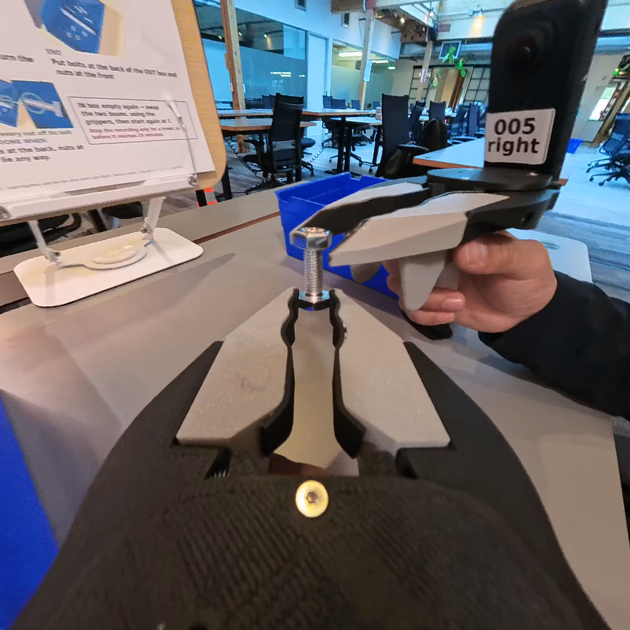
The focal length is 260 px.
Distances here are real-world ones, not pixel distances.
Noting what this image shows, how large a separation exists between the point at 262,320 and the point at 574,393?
0.950ft

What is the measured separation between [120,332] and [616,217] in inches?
196.46

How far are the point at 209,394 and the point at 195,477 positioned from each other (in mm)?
22

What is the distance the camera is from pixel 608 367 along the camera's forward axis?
0.207 meters

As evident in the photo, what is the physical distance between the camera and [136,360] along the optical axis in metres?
0.267

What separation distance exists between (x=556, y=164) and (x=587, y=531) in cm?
23.5

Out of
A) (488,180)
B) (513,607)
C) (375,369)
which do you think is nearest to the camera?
(513,607)

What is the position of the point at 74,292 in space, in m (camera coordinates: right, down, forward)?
(-0.313, -0.029, 0.344)

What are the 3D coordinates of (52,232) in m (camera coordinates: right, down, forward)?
(-1.369, -0.428, 1.376)

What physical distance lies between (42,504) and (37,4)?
1.328ft

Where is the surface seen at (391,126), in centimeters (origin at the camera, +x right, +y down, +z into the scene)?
(60.5, -149.1, 209.5)

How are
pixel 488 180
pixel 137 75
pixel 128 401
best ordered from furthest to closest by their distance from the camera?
1. pixel 137 75
2. pixel 128 401
3. pixel 488 180

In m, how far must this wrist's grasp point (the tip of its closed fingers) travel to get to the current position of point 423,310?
0.095

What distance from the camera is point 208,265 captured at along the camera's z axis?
1.377 feet

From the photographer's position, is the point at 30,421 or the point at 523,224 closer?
the point at 523,224

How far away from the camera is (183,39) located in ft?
1.043

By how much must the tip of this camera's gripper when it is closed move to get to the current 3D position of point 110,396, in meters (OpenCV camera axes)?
(-0.181, 0.087, 0.082)

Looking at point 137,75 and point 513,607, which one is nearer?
point 513,607

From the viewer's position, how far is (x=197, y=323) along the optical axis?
31.4 cm

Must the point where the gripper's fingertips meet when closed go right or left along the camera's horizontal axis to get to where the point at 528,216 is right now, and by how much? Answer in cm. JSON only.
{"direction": "right", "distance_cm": 10.6}

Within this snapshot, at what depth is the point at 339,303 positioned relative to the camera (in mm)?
118

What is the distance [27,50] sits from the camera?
23.4 centimetres

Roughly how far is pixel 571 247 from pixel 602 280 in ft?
7.216

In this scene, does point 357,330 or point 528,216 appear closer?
point 357,330

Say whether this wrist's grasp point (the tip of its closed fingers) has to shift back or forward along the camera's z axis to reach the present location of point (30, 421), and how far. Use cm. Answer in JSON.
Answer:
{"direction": "forward", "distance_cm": 6.1}

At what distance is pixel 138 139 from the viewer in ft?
1.018

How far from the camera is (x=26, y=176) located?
0.251m
